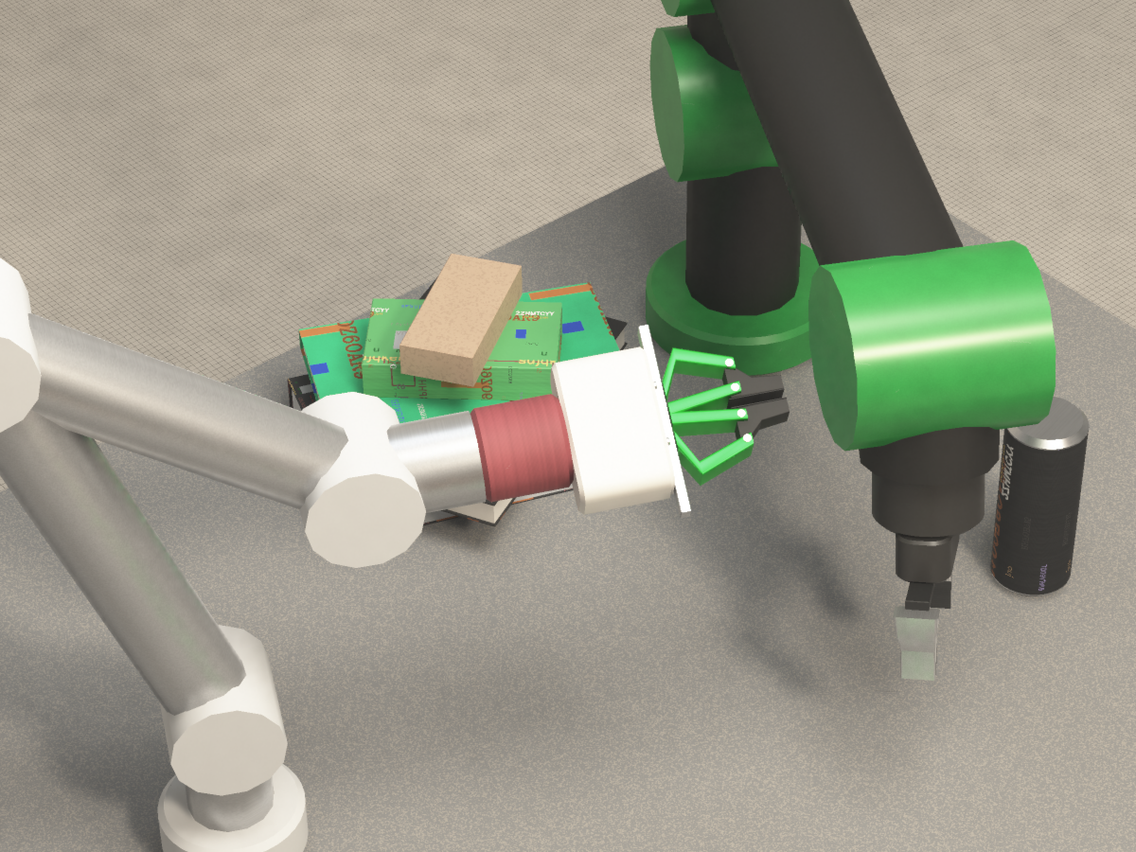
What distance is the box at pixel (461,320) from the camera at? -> 2.07 m.
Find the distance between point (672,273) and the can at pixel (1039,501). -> 0.39 m.
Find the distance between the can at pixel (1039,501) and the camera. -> 1.98 m.
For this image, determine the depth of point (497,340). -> 2.09 m.
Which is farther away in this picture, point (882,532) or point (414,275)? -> Point (414,275).
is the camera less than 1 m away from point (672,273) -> No.
